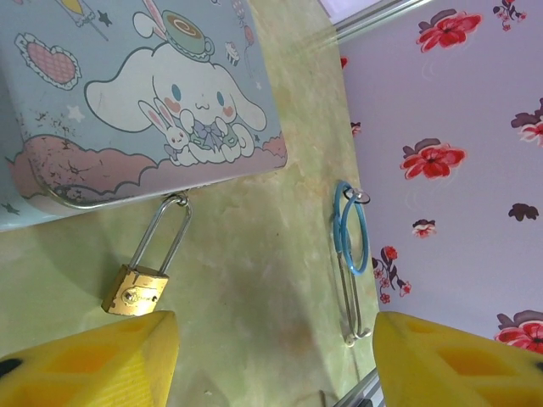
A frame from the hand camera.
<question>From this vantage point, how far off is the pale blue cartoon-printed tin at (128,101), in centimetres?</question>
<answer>approx. 13.4 centimetres</answer>
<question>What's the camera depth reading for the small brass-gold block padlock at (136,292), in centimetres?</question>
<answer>approx. 18.3 centimetres</answer>
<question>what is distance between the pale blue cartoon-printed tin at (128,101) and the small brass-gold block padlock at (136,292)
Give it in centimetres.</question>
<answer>approx. 10.4 centimetres</answer>
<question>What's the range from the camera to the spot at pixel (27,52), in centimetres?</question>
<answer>approx. 10.4 centimetres</answer>
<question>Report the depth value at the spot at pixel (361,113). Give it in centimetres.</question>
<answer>approx. 76.7 centimetres</answer>
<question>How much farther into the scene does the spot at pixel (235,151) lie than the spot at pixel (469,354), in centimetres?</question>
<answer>approx. 12.2 centimetres</answer>
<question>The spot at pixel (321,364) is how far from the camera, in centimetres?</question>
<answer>approx. 38.5 centimetres</answer>
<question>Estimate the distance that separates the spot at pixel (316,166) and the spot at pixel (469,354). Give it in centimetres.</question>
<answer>approx. 43.6 centimetres</answer>
